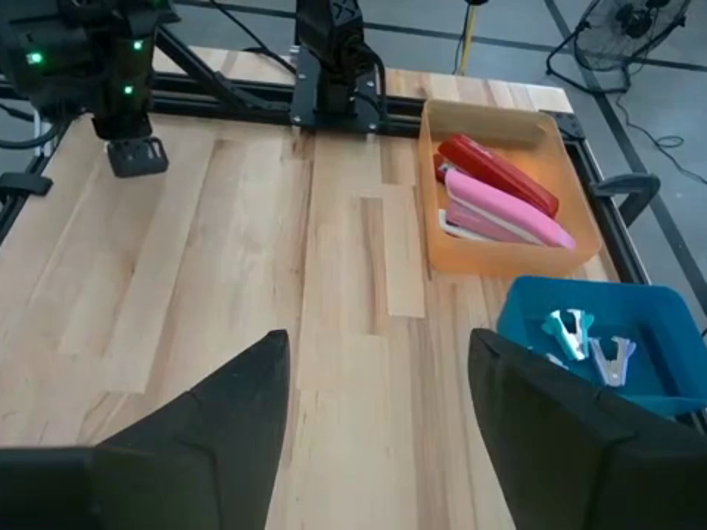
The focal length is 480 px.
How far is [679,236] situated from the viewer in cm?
193.2

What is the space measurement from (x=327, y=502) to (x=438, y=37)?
112.05 inches

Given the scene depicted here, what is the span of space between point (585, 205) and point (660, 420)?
562mm

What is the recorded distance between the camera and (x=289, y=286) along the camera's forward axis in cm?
52.7

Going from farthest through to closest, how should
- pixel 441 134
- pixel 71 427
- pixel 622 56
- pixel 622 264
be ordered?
1. pixel 622 56
2. pixel 441 134
3. pixel 622 264
4. pixel 71 427

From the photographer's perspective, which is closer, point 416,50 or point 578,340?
point 578,340

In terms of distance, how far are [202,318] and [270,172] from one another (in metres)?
0.23

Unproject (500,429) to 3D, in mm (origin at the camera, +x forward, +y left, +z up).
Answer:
(91, -28, -31)

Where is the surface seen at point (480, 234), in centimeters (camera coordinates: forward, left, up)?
(57.1, -15.0, 3.6)

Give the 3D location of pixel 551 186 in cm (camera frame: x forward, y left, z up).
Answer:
(63.7, -26.1, 10.4)

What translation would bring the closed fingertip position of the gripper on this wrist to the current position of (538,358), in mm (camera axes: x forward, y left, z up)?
(-20, -27, 2)

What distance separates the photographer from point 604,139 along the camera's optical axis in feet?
7.53

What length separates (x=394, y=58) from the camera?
8.420ft

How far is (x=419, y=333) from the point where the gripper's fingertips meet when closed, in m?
0.41

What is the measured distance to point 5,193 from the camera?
0.55 metres

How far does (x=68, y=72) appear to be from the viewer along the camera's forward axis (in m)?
0.40

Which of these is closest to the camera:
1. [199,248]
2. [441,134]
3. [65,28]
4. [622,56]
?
[65,28]

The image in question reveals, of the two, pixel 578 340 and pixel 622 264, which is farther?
pixel 622 264

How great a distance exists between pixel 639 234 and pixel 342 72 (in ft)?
5.61

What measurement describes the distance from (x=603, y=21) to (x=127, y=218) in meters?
2.74

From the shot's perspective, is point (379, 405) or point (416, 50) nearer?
point (379, 405)

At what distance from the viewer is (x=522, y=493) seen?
8.3 centimetres

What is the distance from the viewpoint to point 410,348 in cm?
50.1

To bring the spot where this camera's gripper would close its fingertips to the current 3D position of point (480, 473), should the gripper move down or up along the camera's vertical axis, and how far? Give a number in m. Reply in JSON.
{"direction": "down", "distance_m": 0.169}

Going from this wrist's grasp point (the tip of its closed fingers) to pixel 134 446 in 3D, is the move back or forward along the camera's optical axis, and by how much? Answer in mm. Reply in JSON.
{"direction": "back", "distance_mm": 53}

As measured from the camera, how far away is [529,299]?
51.6 cm

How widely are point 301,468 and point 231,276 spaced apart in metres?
0.22
